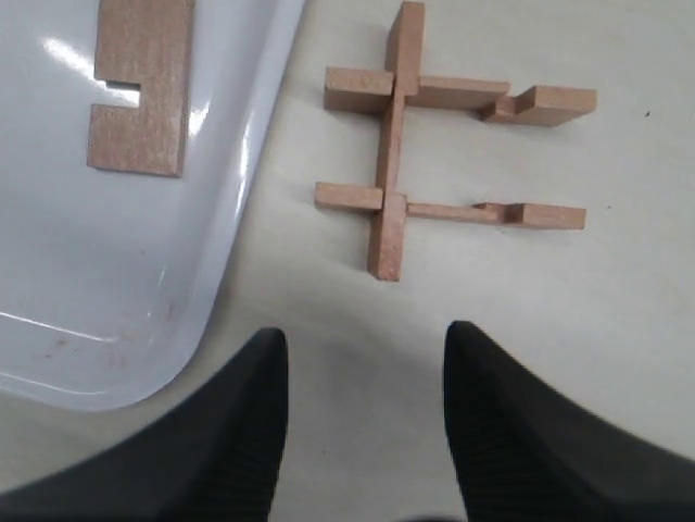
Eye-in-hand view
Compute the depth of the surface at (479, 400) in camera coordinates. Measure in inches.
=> 3.7
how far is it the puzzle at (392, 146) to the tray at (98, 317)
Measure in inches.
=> 3.9
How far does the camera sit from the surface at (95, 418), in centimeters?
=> 16.0
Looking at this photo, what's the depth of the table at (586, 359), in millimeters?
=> 173
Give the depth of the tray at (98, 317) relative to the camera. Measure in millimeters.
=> 159
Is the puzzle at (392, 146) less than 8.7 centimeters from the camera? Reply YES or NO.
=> NO
